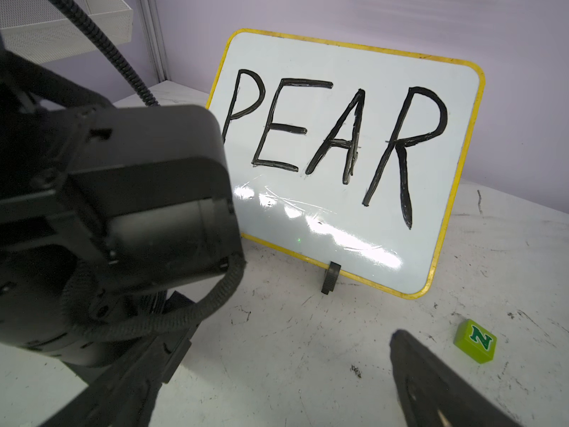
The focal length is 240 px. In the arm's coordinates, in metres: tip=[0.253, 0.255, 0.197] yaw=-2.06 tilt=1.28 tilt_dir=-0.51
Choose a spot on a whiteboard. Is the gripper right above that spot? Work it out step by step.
Whiteboard: pixel (343, 148)
Spot straight below the gripper: (264, 423)
Gap right in the picture ≈ 0.092 m
Gap up in the picture ≈ 0.245 m
Picture right, in the arm's axes = (cos(yaw), sin(yaw)) = (cos(-2.06), sin(-2.06)) = (-0.470, -0.883)
Picture up, in the arm's axes = (-sin(yaw), cos(yaw)) = (0.883, -0.470)
Move = gap right × picture right + gap up × picture up = 0.092 × (-0.470, -0.883) + 0.245 × (0.883, -0.470) = (0.173, -0.196) m
New position = tip + move = (0.253, 0.255) + (0.173, -0.196) = (0.426, 0.059) m
Distance to move = √(0.173² + (-0.196)²) = 0.261 m
Lined up (within 0.02 m)? 0.261 ≥ 0.02, so no
